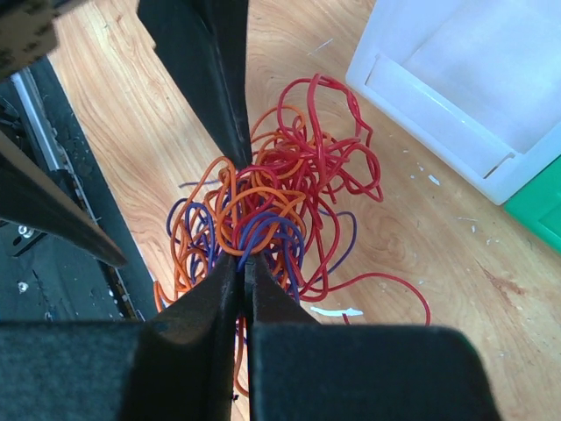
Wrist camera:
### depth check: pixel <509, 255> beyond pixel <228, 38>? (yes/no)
yes

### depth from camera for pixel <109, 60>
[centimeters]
35.1cm

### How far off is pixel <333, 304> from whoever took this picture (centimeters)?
25.1cm

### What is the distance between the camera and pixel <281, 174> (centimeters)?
16.1cm

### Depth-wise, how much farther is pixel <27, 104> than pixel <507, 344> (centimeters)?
15.0cm

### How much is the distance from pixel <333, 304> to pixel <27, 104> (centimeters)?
36.2cm

